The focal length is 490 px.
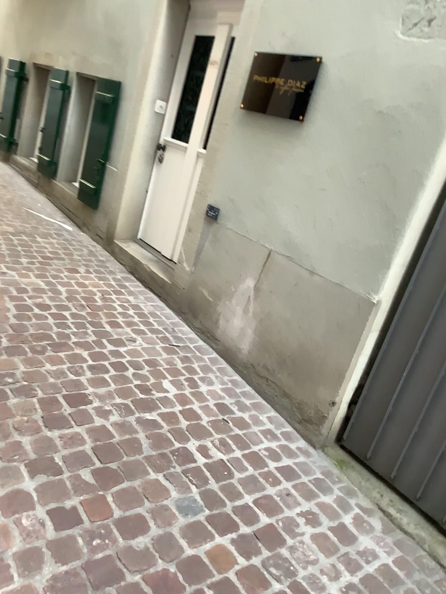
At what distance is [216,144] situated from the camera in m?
2.91

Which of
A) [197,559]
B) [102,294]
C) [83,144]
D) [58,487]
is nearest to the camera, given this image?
[197,559]

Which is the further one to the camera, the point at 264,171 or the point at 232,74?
the point at 232,74

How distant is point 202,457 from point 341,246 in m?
1.12

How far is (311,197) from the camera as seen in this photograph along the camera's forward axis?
7.92 ft

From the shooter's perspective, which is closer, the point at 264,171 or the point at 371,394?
the point at 371,394

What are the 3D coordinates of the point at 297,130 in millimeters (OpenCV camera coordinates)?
(383, -820, 2512)

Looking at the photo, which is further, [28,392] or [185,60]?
[185,60]

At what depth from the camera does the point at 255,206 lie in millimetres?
2711

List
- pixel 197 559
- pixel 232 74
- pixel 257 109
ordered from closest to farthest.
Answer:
pixel 197 559 < pixel 257 109 < pixel 232 74

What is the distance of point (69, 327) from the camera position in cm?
266

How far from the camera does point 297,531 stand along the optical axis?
1.78 m

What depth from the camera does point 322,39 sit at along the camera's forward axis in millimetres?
2387

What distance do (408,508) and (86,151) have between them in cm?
351

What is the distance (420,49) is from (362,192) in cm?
60

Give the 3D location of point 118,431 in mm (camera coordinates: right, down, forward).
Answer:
(-419, 570, 1988)

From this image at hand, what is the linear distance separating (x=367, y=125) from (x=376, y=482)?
1.57 m

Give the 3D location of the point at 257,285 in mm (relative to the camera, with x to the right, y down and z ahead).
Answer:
(194, -28, 2682)

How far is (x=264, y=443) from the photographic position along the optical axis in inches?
87.6

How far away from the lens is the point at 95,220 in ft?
13.8

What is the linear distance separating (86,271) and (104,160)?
3.68 ft

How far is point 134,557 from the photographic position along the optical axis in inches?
57.9

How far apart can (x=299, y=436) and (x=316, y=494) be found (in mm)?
391
